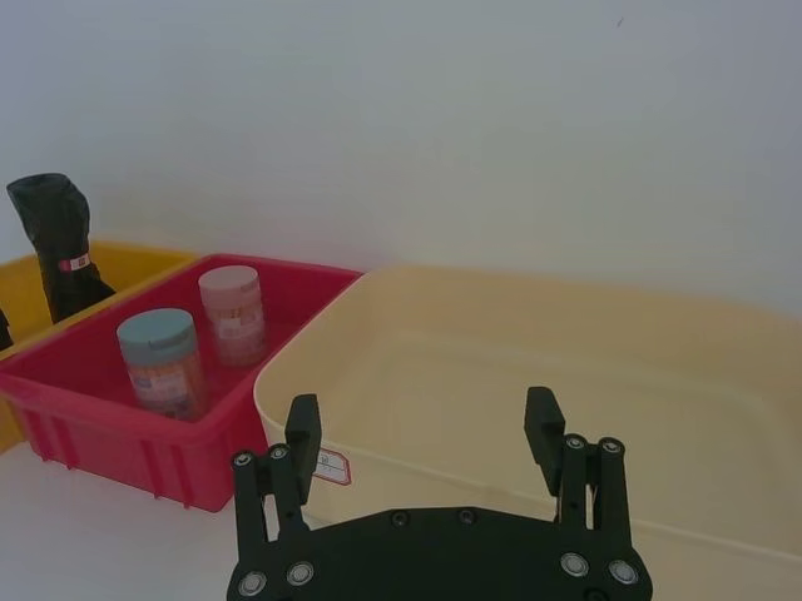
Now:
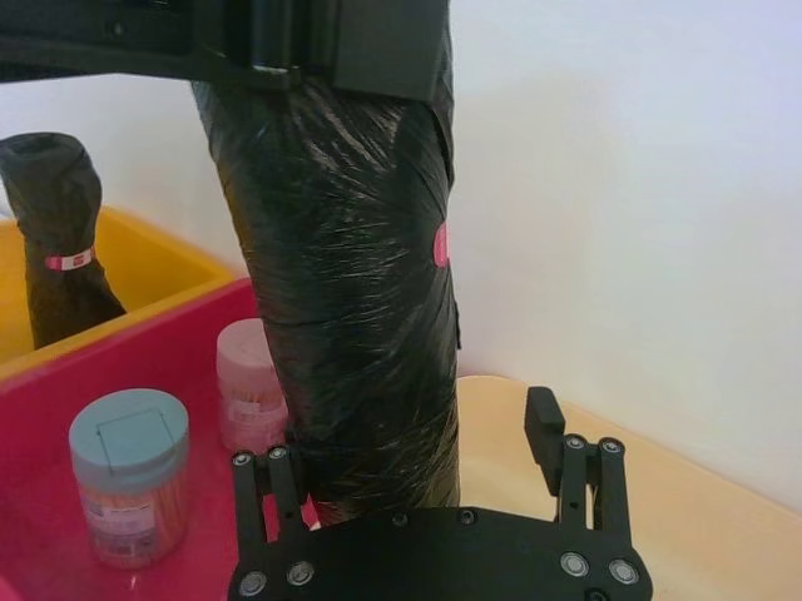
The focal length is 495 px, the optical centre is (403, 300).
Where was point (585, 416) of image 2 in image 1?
[467, 269]
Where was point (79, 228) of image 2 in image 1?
[78, 235]
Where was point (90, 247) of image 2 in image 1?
[87, 252]
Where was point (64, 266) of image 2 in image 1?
[72, 266]
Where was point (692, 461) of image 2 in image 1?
[542, 275]
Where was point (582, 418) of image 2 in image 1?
[466, 272]
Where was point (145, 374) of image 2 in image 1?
hidden
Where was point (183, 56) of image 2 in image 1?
moved
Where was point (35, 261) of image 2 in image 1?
[50, 267]
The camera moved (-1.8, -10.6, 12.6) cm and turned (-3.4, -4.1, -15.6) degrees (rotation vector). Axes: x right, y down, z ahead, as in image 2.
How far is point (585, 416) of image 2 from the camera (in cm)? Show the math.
Same point in image 1: (467, 269)
Lens distortion: small
Without the rotation = (467, 269) rotated by (3.4, 4.1, 15.6) degrees = (513, 263)
Parallax in y = 263 - 416 = -153 px
Pixels from centre = 263 - 300 = -37 px
Depth = (focal length * move down - pixels from centre * move ahead) / parallax = (495 * (-10.6) - (-37) * 12.6) / (-153) = (-5247 - (-466.2)) / (-153) = -4780.8 / (-153) = 31.2 cm
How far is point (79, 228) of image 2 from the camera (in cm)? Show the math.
Same point in image 1: (78, 235)
Lens distortion: small
Without the rotation = (78, 235) rotated by (3.4, 4.1, 15.6) degrees = (154, 130)
Parallax in y = 130 - 228 = -98 px
Pixels from centre = 130 - 300 = -170 px
Depth = (focal length * move down - pixels from centre * move ahead) / parallax = (495 * (-10.6) - (-170) * 12.6) / (-98) = (-5247 - (-2142)) / (-98) = -3105 / (-98) = 31.7 cm
